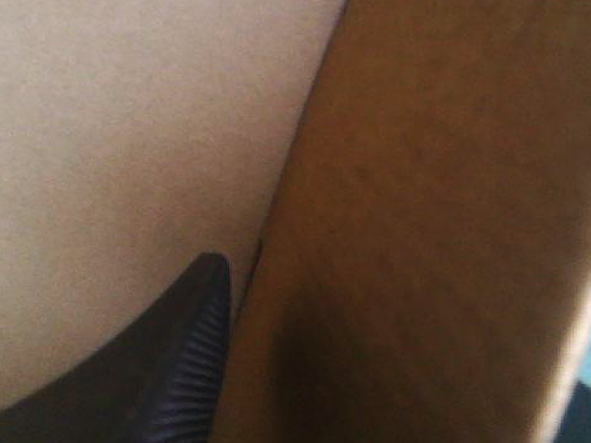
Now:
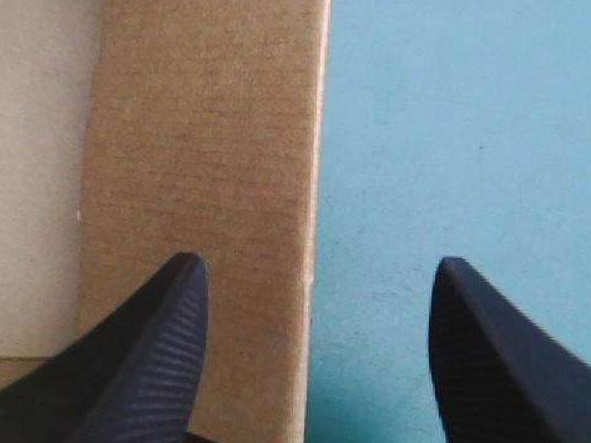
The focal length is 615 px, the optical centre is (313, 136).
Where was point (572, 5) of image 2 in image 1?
out of view
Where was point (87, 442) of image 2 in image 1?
on the gripper
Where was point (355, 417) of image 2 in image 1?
out of view
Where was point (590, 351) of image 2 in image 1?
out of view
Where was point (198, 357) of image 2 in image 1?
on the gripper
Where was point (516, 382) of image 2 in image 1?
on the gripper
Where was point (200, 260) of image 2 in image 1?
on the gripper
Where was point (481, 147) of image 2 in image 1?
out of view
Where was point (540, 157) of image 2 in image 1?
out of view
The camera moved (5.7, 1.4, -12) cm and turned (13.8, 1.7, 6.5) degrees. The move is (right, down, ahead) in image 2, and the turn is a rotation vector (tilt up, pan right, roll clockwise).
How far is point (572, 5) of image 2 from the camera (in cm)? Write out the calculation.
In image 1: out of view, so can't triangulate
Estimated depth ≈ 30.6 cm
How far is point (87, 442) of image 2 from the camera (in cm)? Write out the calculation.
In image 1: it moves with the camera, so can't triangulate
Estimated depth ≈ 6.3 cm
